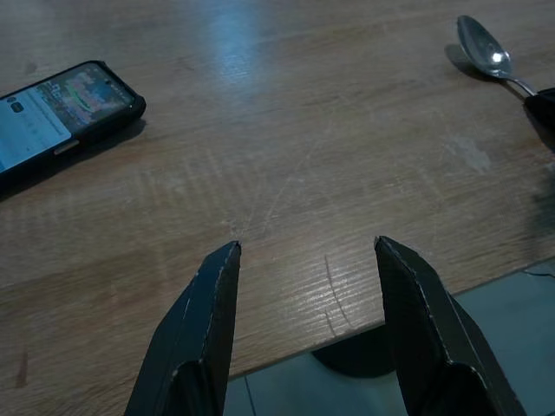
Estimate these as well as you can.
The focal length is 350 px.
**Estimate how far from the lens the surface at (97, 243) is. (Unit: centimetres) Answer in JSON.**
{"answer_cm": 19.2}

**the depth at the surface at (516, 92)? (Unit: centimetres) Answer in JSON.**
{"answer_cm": 28.5}

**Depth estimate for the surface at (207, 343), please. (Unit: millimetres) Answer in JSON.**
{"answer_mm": 69}

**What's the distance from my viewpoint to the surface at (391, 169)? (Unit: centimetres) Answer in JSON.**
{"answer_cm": 23.3}

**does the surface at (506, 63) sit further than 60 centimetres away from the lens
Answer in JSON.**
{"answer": false}

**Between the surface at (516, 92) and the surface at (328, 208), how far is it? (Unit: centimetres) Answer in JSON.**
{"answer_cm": 19.7}

